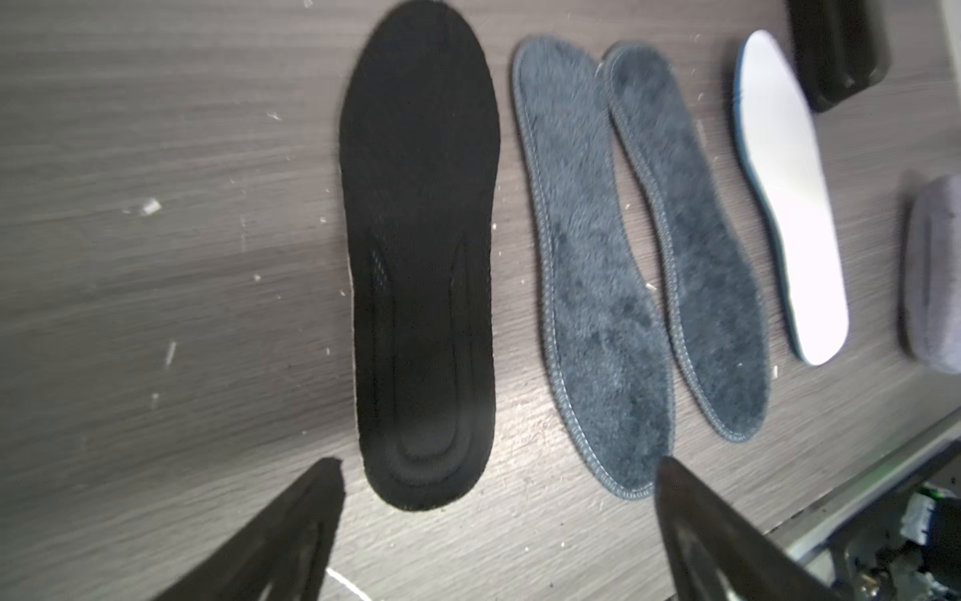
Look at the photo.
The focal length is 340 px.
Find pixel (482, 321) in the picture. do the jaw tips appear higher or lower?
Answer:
lower
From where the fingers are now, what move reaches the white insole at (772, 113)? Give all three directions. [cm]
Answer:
20.5 centimetres right, 8.5 centimetres up, 20.8 centimetres forward
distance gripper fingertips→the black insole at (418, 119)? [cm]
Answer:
15.4 centimetres
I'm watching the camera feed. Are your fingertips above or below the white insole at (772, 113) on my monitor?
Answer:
below
